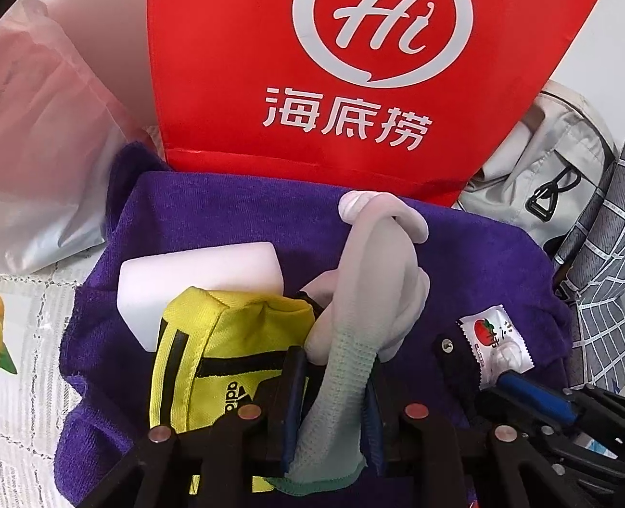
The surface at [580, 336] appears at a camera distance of 0.187m.
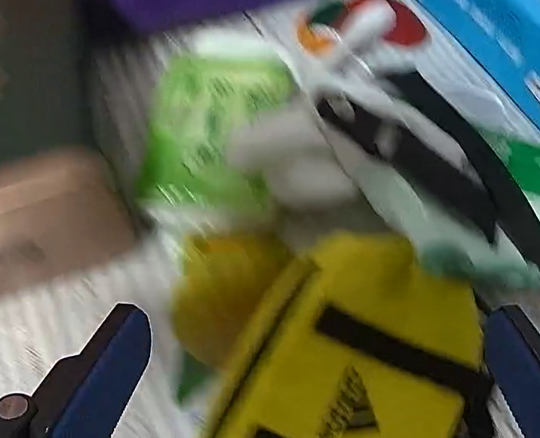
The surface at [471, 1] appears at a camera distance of 0.223m.
